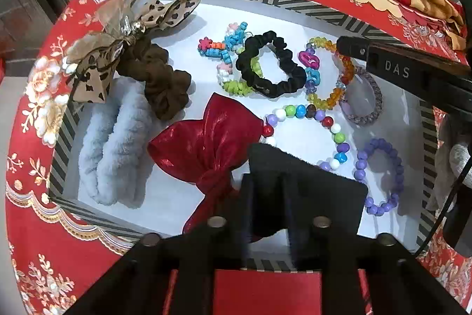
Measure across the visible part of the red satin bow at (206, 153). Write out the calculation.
True size ~ 5.9 cm
Edges: (182, 120), (232, 189)
Size in pixels = sqrt((232 - 182)**2 + (189 - 120)**2) = 85 px
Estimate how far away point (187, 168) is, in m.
0.13
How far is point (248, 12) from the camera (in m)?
0.20
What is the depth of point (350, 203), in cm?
14.0
